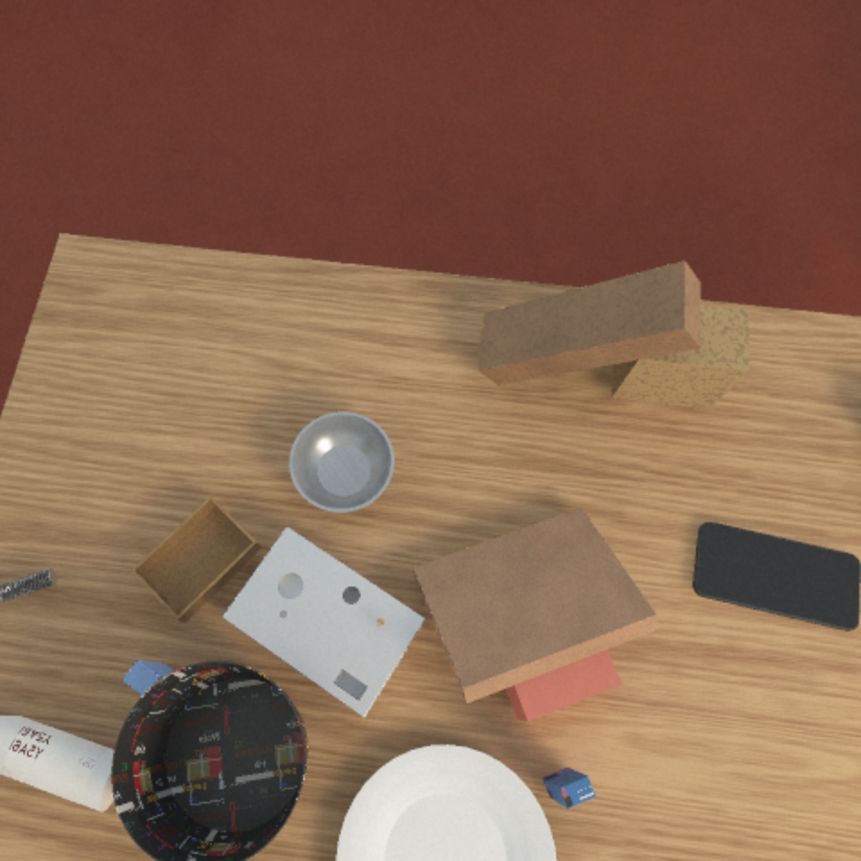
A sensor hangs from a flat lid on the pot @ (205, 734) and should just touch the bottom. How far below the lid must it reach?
97 millimetres.
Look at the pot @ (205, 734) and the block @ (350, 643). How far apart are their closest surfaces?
19 millimetres.
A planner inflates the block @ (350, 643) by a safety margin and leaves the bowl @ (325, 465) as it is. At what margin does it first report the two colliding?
29 millimetres.
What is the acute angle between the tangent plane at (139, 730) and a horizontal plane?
85°.
